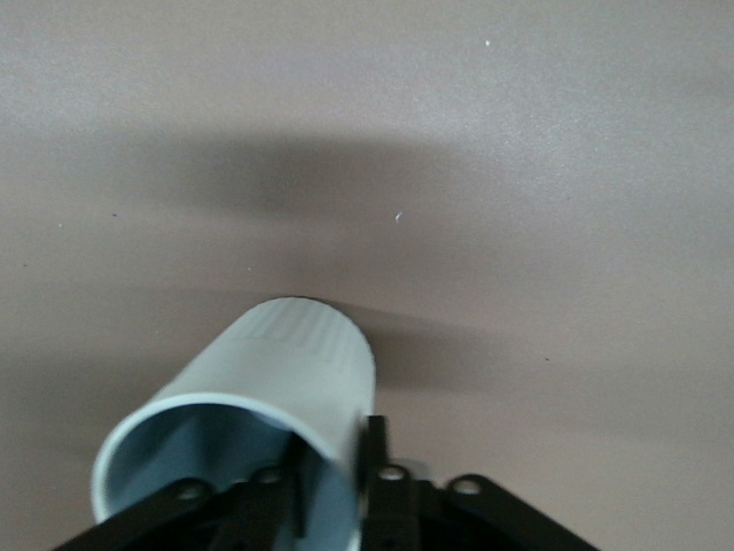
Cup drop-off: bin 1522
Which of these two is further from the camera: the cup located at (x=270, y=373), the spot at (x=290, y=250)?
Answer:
The spot at (x=290, y=250).
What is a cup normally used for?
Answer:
holding drinks
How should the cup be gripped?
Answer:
Pinch its wall gently near the rim so it doesn't bend or slip.
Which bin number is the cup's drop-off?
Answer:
The cup's drop-off is bin 1522.
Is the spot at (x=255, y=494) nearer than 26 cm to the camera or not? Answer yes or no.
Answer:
Yes.
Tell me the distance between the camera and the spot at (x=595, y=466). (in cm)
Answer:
About 22.7 cm.
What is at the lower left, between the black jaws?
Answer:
a pale cup
